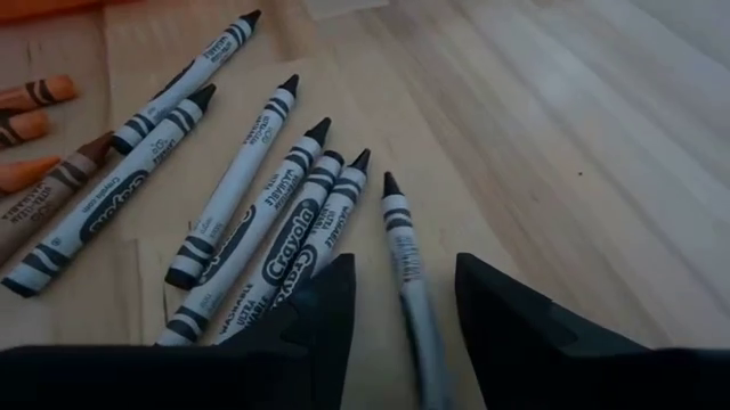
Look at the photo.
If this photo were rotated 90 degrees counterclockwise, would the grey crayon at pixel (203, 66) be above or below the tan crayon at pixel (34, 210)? above
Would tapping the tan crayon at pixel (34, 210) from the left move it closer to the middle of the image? yes
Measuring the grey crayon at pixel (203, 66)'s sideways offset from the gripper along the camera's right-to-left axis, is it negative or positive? positive
